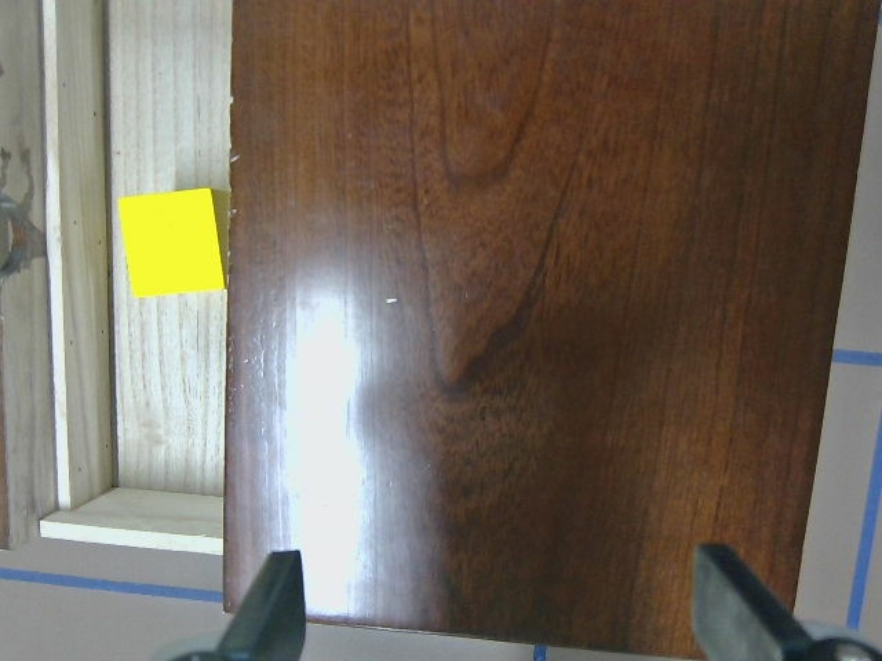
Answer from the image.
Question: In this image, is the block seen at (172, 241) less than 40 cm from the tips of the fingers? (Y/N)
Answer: Y

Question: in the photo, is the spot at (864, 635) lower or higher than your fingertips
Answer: lower

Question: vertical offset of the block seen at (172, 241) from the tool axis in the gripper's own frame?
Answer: 8.4 cm up

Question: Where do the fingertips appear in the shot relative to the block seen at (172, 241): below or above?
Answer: below

